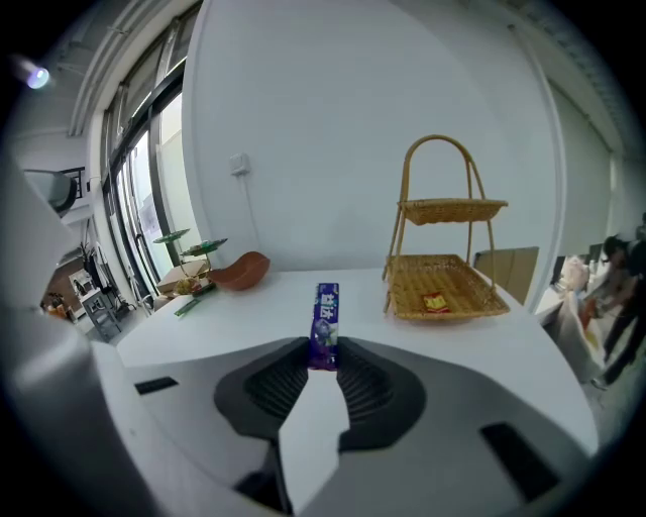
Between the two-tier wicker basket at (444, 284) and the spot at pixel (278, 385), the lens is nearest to the spot at pixel (278, 385).
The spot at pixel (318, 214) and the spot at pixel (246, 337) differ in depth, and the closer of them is the spot at pixel (246, 337).
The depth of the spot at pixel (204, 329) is 334 mm.
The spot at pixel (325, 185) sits 568 mm from the camera.
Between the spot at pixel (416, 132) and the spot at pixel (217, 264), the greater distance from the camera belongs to the spot at pixel (217, 264).
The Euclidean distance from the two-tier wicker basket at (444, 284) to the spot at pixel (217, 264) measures 1037 mm.
